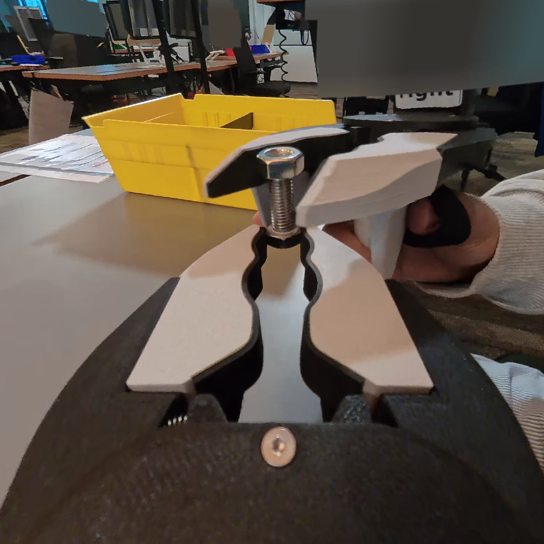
[request] Is the point at (270, 20) farther from the camera than the point at (361, 450)?
[reply] yep
[request] Compute the norm of the vector from the point at (480, 125) to the point at (270, 20). (Unit: cm) Round it.
[reply] 420 cm
[request] Where along the depth axis is the point at (1, 88), counting from the camera, in cm? Round it.
[reply] 373 cm
[request] What's the spatial distance between the point at (269, 332) and the point at (31, 138), in cm? Round it.
[reply] 276 cm
[request] what depth is the point at (480, 125) at
(Unit: cm) Round it.
[reply] 15 cm
[request] Please report the distance between the lens and the point at (31, 138). (Unit: cm) Round it.
[reply] 212 cm
